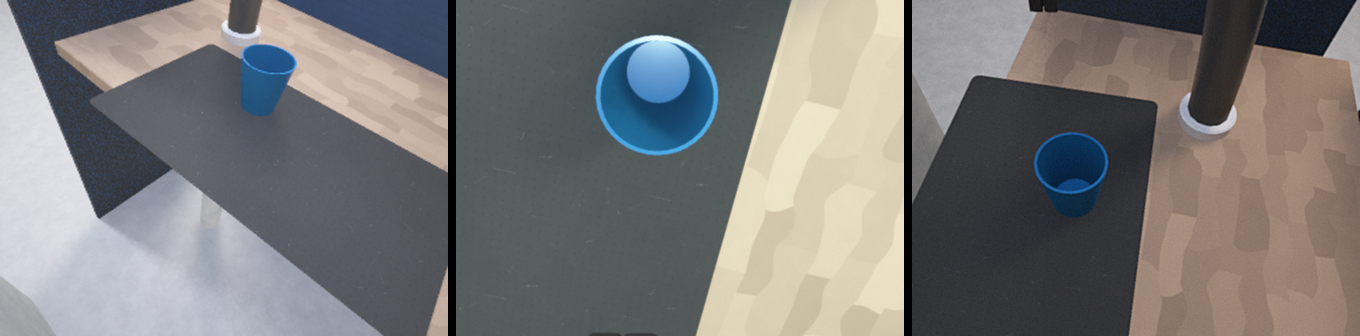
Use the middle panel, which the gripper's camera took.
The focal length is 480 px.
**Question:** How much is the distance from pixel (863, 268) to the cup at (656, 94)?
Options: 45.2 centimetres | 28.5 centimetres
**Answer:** 28.5 centimetres

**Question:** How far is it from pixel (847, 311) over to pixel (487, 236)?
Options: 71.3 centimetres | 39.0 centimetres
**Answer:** 39.0 centimetres

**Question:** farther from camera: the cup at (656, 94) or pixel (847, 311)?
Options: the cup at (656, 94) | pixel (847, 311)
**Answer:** pixel (847, 311)

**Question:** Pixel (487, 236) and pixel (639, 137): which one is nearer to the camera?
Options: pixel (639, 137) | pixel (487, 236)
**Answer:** pixel (639, 137)

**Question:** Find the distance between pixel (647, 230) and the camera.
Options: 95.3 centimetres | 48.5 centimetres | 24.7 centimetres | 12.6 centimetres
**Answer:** 48.5 centimetres

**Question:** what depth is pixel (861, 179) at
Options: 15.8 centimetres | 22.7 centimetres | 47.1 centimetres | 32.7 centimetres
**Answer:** 47.1 centimetres

